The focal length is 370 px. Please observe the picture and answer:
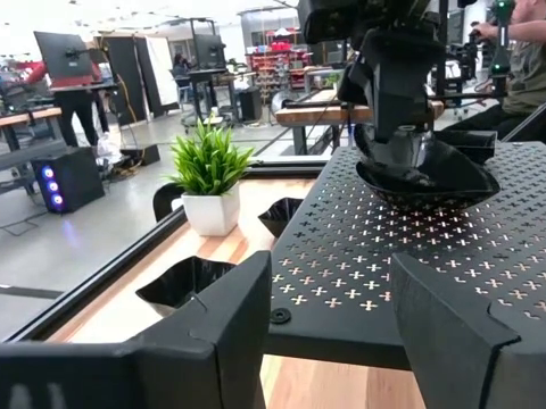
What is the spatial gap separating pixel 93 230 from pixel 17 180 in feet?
4.04

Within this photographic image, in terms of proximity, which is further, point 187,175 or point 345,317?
point 187,175

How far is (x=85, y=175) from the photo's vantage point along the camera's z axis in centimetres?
374.8

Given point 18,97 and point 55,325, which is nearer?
point 55,325

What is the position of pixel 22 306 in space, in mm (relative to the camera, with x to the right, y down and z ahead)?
(-1452, 592, 2245)

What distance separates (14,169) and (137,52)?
74.84 inches

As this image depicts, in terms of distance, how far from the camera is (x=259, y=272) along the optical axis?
9.0 cm

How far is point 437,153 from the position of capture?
285 mm

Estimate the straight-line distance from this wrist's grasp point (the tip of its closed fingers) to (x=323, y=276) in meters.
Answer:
0.10

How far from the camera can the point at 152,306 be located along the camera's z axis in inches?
15.75

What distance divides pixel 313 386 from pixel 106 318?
0.25m

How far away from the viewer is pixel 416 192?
258 millimetres

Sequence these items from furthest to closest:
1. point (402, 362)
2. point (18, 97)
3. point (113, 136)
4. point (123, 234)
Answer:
point (113, 136) → point (18, 97) → point (123, 234) → point (402, 362)

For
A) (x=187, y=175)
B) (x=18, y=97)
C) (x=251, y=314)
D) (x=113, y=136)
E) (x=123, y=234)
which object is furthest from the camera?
(x=113, y=136)

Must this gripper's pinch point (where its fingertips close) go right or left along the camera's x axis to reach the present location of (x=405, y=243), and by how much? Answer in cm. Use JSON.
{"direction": "right", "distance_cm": 6.3}

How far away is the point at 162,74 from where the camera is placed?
15.751ft

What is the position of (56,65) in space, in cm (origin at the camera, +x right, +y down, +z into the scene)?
(-207.0, -133.8, 369.9)

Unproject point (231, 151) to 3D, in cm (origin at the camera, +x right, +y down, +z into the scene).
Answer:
(-6.2, -8.0, 56.8)

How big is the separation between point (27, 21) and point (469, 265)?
4808mm

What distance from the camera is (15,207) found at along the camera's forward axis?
390.2 cm

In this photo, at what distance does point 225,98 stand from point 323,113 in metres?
3.28

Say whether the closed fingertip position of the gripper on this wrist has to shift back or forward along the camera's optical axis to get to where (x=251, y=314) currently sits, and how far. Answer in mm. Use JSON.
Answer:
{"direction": "back", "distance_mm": 29}

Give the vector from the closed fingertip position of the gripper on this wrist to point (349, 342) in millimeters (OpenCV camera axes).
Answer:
(15, 41, 51)

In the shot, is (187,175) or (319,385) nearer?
(319,385)

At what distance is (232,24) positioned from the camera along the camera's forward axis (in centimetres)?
463.8

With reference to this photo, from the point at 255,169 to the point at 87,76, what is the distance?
12.431 feet

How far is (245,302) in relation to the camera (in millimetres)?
74
